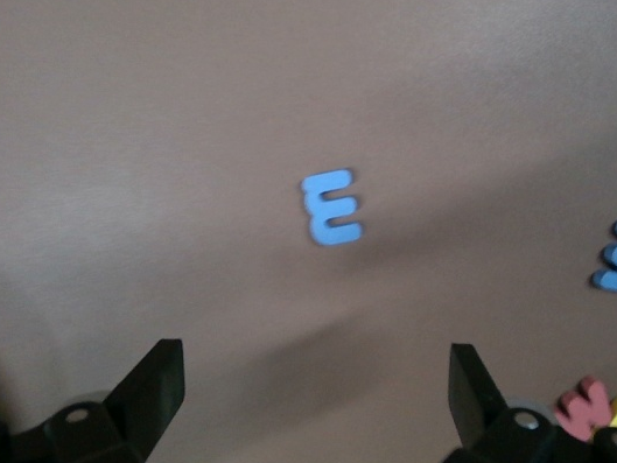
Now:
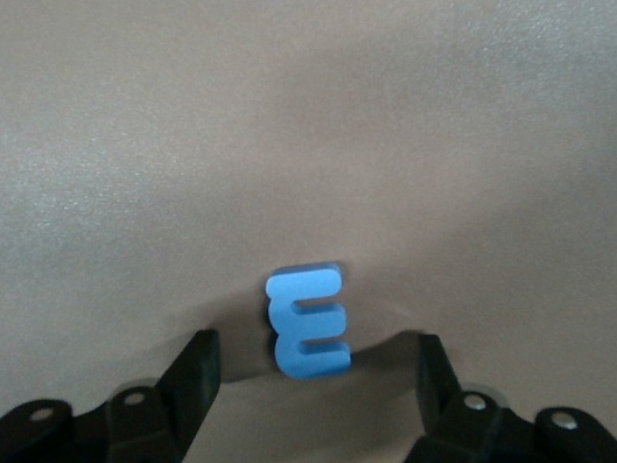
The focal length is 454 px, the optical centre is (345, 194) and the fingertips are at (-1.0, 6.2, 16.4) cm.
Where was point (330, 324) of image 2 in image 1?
[345, 207]
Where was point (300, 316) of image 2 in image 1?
[325, 202]
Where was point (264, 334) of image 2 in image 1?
[301, 218]
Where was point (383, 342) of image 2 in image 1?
[381, 220]
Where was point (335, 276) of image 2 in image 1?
[347, 175]
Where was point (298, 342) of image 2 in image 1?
[323, 220]
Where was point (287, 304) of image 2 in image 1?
[316, 195]
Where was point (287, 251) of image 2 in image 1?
[315, 162]
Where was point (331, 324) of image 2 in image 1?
[346, 207]
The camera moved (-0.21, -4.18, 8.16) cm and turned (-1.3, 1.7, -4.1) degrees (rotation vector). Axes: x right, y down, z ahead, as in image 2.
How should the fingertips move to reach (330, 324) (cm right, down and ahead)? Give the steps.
Same point in image 1: (345, 207)
Lens distortion: small
Without the rotation = (345, 207) rotated by (1.3, -1.7, 4.1) degrees = (331, 196)
Parallax in y = 196 - 324 = -128 px
Pixels from centre = 196 - 194 = 2 px
Depth = (focal length × move down - pixels from centre × move ahead) / parallax = (454 × (-4.18) - 2 × 8.16) / (-128) = (-1897.72 - 16.32) / (-128) = -1914.04 / (-128) = 15.0 cm
Right of the camera = (x - centre x) × depth / focal length = (330 - 345) × 15.0 / 454 = -0.5 cm
Down from the camera = (y - centre y) × depth / focal length = (324 - 194) × 15.0 / 454 = 4.3 cm
Offset = (right, down, depth) - fingertips = (-0.5, 4.3, 15.0) - (-1.0, 6.2, 16.4) = (0.5, -1.9, -1.4) cm
Would the fingertips close on that exact spot? no
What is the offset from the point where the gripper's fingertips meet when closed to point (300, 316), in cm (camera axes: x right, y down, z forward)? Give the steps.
Same point in image 1: (325, 202)
Lens distortion: small
Without the rotation = (325, 202) rotated by (1.3, -1.7, 4.1) degrees = (311, 190)
Parallax in y = 190 - 316 = -126 px
Pixels from centre = 190 - 194 = -4 px
Depth = (focal length × move down - pixels from centre × move ahead) / parallax = (454 × (-4.18) - (-4) × 8.16) / (-126) = (-1897.72 - (-32.64)) / (-126) = -1865.08 / (-126) = 14.8 cm
Right of the camera = (x - centre x) × depth / focal length = (300 - 345) × 14.8 / 454 = -1.5 cm
Down from the camera = (y - centre y) × depth / focal length = (316 - 194) × 14.8 / 454 = 4.0 cm
Offset = (right, down, depth) - fingertips = (-1.5, 4.0, 14.8) - (-1.0, 6.2, 16.4) = (-0.5, -2.2, -1.6) cm
Would the fingertips close on that exact spot? no
